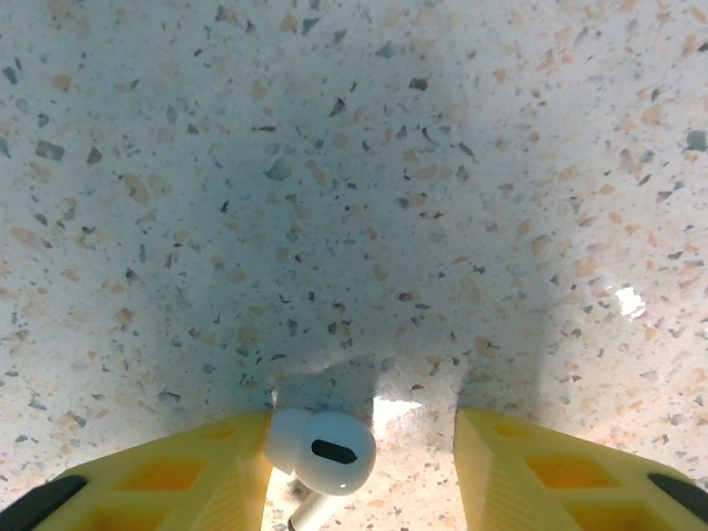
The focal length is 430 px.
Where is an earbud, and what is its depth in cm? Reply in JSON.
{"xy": [328, 447], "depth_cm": 8.0}
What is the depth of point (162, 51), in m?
0.070
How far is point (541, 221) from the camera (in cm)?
7.8
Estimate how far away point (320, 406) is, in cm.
9.1
